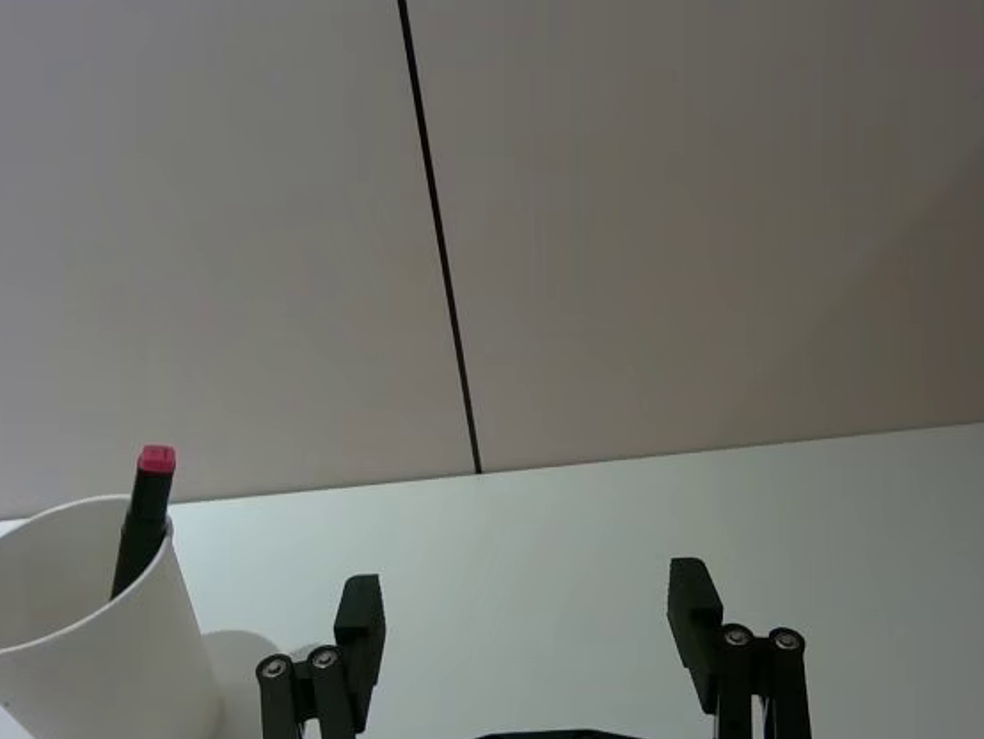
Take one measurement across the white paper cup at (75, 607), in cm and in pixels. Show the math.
True size ≈ 12.6 cm
Endpoints: (2, 538), (210, 734)
Apparent size = √((210 − 2)² + (734 − 538)²) = 286 px
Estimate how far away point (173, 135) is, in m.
0.38
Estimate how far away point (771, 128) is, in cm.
38.2
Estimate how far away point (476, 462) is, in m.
0.49
